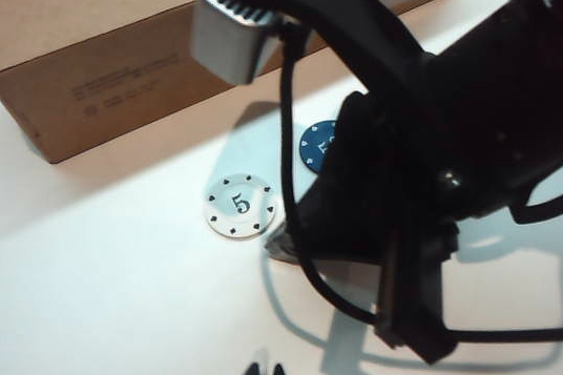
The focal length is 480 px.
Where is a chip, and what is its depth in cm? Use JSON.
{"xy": [240, 209], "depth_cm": 25.2}
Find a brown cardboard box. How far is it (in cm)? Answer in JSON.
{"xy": [78, 39], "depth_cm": 21.7}
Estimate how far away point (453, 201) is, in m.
0.16
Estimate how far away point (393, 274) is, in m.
0.14
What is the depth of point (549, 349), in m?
0.22
